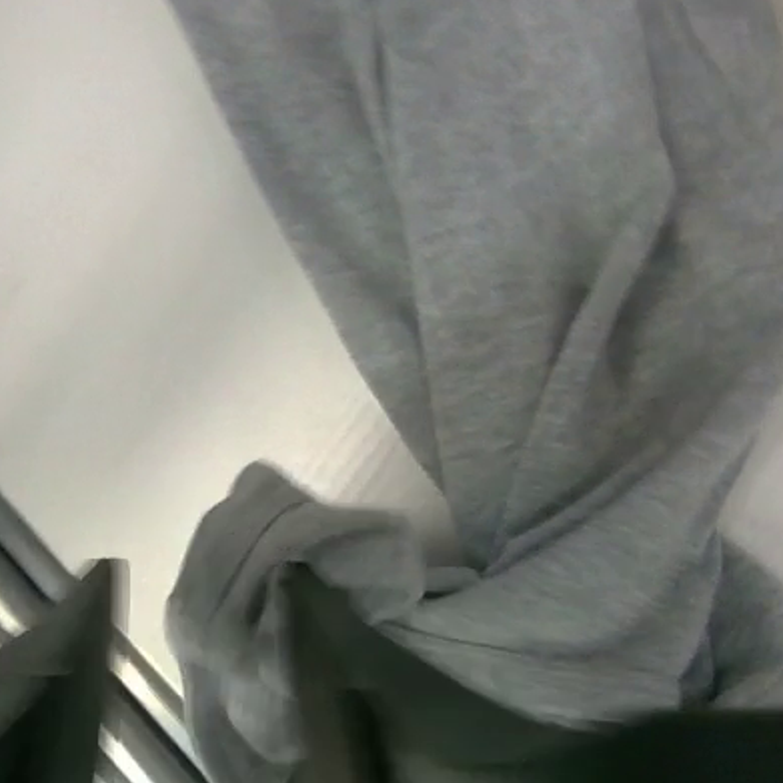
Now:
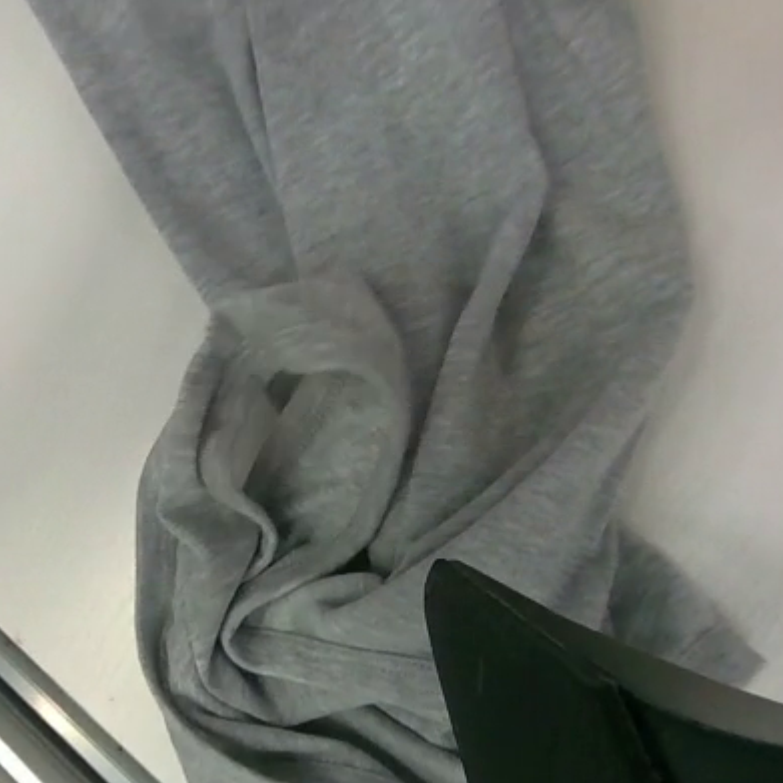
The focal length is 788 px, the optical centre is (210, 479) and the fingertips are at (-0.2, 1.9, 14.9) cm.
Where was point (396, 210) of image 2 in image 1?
[514, 209]
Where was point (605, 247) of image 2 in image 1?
[729, 255]
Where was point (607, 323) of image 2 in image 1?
[725, 331]
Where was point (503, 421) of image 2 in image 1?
[611, 422]
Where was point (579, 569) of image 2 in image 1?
[682, 575]
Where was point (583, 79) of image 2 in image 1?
[720, 86]
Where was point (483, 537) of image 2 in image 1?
[592, 537]
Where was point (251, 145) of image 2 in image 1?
[373, 139]
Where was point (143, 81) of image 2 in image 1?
[270, 74]
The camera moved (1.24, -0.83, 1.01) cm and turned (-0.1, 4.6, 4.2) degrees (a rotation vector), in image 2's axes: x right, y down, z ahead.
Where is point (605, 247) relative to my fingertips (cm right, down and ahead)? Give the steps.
Match in image 1: (729, 255)
Lens distortion: too large to triangulate
Estimated depth ≈ 23.1 cm
Right of the camera ≈ 11.7 cm
Down from the camera ≈ -6.9 cm
Offset = (right, down, depth) - fingertips = (11.7, -6.9, 23.1) - (-0.2, 1.9, 14.9) = (11.9, -8.8, 8.2) cm
Between the fingers? no
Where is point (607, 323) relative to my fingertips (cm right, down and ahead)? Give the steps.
Match in image 1: (725, 331)
Lens distortion: small, but there's too little parallax to triangulate reliably
Estimated depth ≈ 22.8 cm
Right of the camera = (x - centre x) × depth / focal length = (607 - 210) × 22.8 / 788 = 11.5 cm
Down from the camera = (y - centre y) × depth / focal length = (323 - 479) × 22.8 / 788 = -4.5 cm
Offset = (right, down, depth) - fingertips = (11.5, -4.5, 22.8) - (-0.2, 1.9, 14.9) = (11.7, -6.4, 7.9) cm
Between the fingers? no
